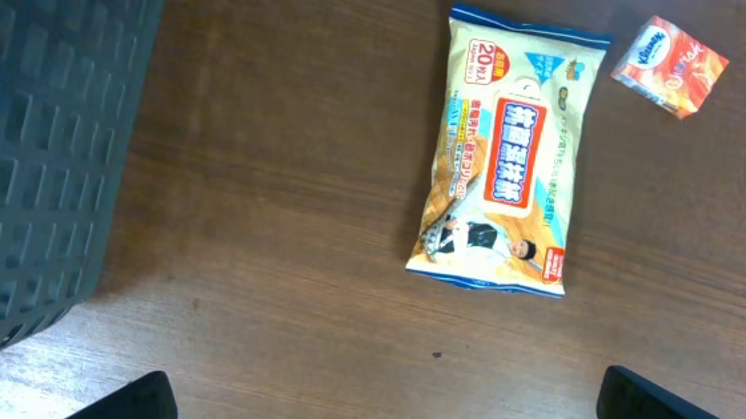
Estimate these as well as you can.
> The small orange packet at (669, 65) — how wide is it in reality?
0.076 m
> What's the camera depth reading for the small orange packet at (669, 65)?
0.358 m
> What's the depth to the flat yellow pack at (501, 173)?
0.349 m
> Could you tell me how far apart the dark basket at (44, 158) and the flat yellow pack at (501, 173) really are?
0.312 m
> How far off is the dark basket at (44, 158) from whoever took this picture?
0.258 m
